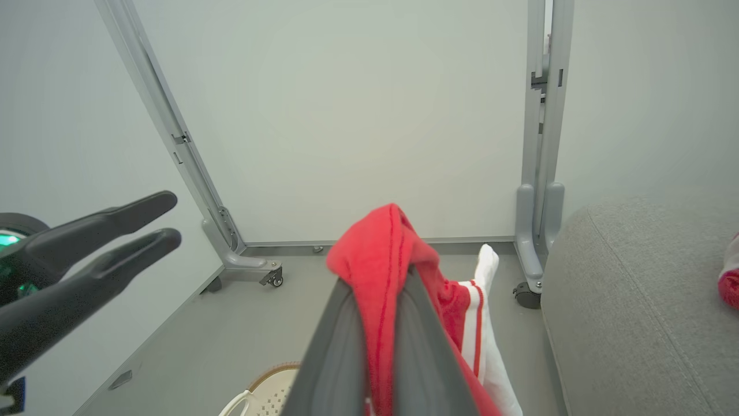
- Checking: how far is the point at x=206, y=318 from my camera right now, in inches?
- Approx. 33.8 in.
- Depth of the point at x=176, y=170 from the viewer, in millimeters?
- Approx. 788 mm.
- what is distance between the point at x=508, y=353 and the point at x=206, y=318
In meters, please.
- Approx. 0.837 m.
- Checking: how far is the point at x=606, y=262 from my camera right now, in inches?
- Approx. 13.3 in.
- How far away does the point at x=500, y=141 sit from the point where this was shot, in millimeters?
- Approx. 675 mm.
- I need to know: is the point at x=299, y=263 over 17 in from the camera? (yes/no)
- Yes.
